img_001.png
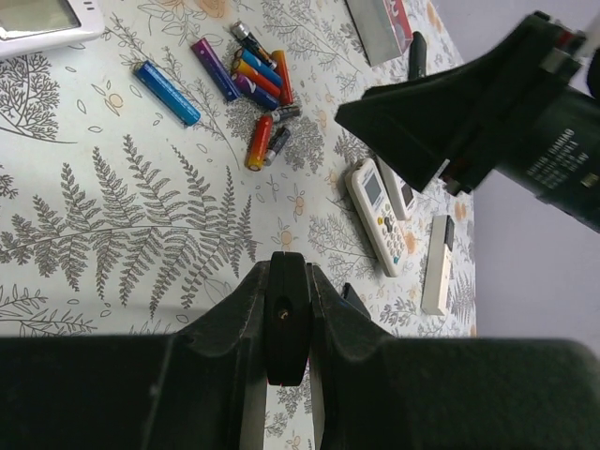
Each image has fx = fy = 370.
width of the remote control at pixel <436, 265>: 0.035m
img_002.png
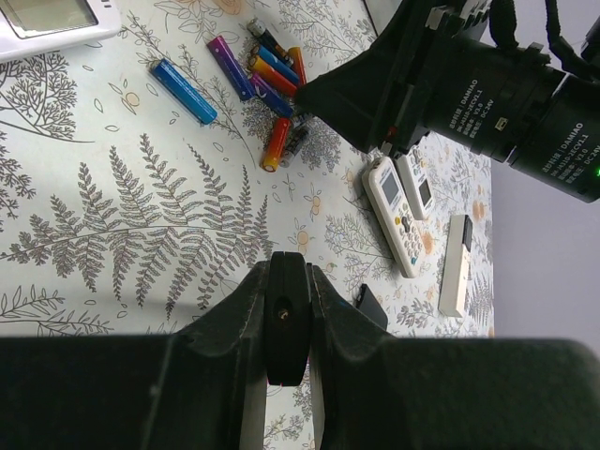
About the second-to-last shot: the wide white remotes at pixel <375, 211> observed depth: 0.374m
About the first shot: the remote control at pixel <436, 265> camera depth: 0.525m
